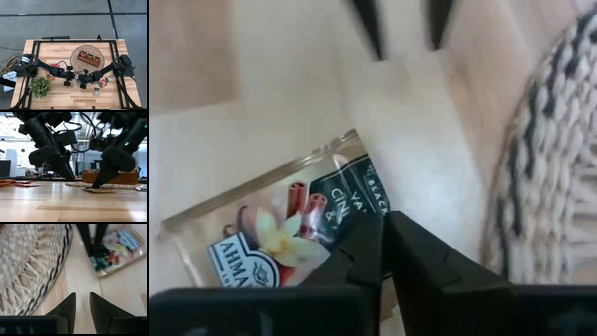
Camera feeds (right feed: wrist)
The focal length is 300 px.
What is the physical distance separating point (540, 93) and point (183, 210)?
0.496 feet

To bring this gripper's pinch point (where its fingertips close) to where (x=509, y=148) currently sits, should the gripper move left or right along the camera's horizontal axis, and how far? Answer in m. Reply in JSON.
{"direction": "right", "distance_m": 0.051}

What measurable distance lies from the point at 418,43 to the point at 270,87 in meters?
0.069

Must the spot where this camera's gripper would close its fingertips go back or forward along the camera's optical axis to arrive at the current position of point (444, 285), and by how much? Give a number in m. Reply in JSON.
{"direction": "back", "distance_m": 0.050}

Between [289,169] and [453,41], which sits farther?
[453,41]

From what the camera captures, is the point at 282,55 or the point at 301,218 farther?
the point at 282,55

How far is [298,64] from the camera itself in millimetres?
130

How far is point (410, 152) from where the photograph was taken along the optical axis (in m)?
0.123

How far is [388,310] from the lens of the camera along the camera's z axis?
10.4 centimetres

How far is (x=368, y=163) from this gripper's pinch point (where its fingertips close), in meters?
0.023

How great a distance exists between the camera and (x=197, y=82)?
0.404ft

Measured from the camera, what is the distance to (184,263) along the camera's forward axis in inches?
4.05

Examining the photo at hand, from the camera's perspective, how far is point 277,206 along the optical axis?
107mm

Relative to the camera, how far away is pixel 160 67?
0.405 ft

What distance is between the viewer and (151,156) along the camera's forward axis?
11.2 centimetres

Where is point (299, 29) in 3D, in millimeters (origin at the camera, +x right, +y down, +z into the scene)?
(-34, -63, 135)

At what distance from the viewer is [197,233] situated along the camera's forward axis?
0.105 m

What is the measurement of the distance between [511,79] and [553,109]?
22 mm

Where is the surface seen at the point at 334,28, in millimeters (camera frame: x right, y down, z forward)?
(-18, -63, 137)

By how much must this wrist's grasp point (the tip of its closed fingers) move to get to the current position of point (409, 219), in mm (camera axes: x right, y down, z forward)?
(7, -3, -12)

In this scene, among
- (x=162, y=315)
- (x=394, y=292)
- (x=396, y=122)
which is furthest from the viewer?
(x=396, y=122)

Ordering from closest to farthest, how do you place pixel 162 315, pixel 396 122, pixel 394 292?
pixel 162 315 < pixel 394 292 < pixel 396 122

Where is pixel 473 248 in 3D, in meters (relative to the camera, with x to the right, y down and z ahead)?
(0.037, 0.030, 0.115)

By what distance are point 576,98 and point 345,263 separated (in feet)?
0.402

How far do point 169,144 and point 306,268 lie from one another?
73 millimetres

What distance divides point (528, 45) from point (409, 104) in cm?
6.6
